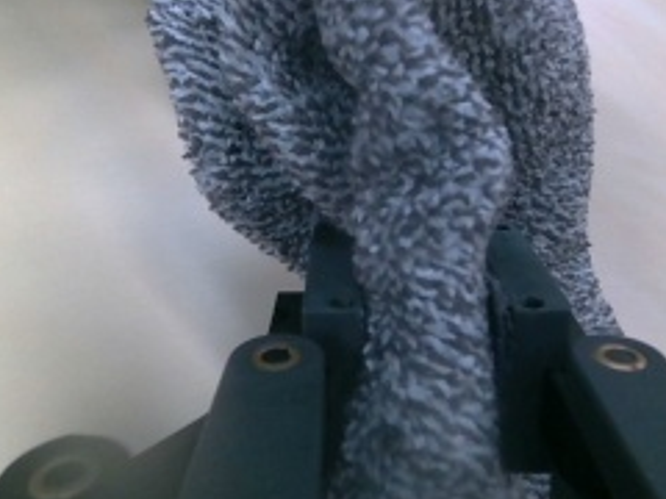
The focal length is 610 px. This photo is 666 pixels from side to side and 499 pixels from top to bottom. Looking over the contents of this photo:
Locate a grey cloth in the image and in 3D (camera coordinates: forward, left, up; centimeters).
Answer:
[395,128], at (8.0, -0.8, 1.6)

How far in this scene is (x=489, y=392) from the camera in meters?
0.07

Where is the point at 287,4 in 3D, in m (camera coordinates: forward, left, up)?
(0.087, 0.007, 0.036)

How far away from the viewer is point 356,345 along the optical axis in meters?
0.08

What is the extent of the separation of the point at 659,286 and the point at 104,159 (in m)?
0.15

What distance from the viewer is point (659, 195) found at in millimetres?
160

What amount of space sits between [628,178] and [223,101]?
119 mm

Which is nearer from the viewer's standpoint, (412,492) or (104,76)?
(412,492)

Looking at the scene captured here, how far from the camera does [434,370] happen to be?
7.4 centimetres

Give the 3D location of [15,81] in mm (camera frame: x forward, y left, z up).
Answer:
(181, 95, 50)

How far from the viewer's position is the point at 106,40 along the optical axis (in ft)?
0.61

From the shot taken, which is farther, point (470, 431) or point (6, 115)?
point (6, 115)

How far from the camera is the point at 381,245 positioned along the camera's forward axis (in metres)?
0.08

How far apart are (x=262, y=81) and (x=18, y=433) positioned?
103 mm

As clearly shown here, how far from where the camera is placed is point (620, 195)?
16.1 cm

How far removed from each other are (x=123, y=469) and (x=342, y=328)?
30 millimetres

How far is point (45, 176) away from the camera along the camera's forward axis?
0.17 m

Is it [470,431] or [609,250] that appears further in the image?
[609,250]
